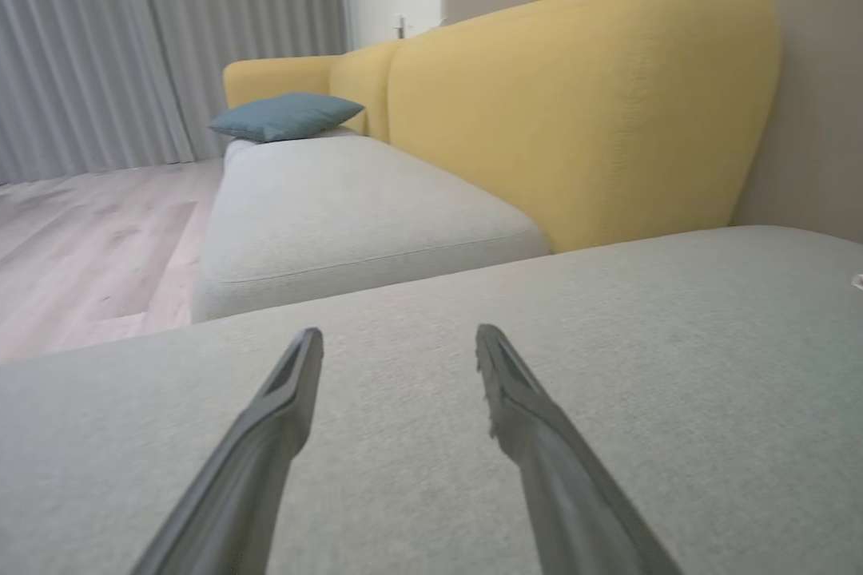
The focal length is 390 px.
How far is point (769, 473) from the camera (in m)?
0.188
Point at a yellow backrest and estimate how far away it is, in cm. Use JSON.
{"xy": [586, 102], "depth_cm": 56.9}
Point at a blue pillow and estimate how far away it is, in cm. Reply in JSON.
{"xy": [288, 116], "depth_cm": 148.7}
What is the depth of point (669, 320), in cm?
30.1
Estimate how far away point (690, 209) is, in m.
0.612
